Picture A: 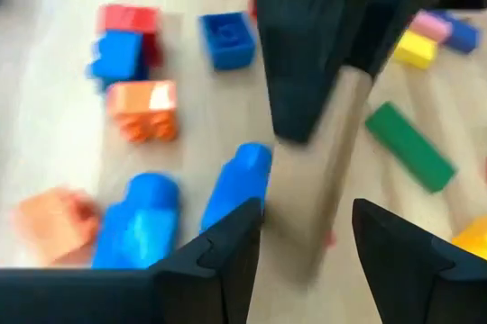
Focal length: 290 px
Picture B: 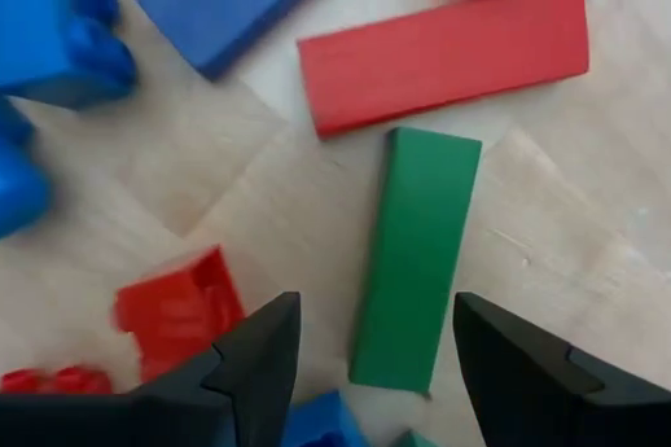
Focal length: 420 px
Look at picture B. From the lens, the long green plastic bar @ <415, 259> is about 0.120 meters away.
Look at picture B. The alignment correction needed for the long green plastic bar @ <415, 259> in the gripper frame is 0.011 meters right and 0.007 meters up.
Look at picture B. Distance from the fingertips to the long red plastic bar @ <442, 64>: 0.065 meters.
